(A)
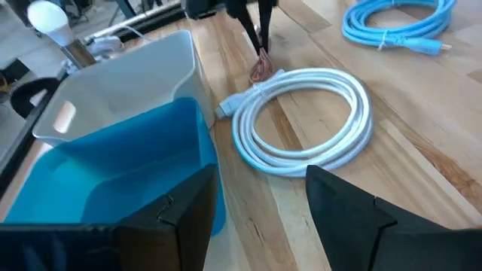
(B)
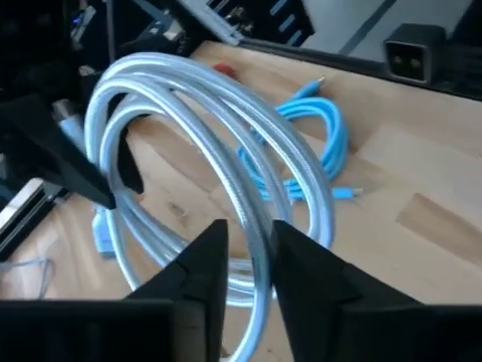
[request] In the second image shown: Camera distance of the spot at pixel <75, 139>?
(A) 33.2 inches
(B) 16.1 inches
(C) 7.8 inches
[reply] C
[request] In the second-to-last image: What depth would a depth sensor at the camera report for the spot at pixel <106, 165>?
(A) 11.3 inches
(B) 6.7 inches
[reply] A
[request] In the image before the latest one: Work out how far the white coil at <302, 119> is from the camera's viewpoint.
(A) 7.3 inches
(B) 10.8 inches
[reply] B
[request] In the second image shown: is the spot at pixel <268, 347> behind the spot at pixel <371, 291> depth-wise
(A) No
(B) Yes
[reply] B
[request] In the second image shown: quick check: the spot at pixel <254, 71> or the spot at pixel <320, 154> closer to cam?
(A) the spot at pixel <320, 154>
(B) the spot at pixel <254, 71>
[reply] A
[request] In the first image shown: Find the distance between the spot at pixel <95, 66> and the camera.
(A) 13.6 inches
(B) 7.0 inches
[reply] A
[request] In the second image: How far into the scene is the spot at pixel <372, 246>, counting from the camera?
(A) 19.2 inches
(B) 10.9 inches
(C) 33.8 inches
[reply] B
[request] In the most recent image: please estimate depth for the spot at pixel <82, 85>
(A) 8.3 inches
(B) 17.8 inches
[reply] A
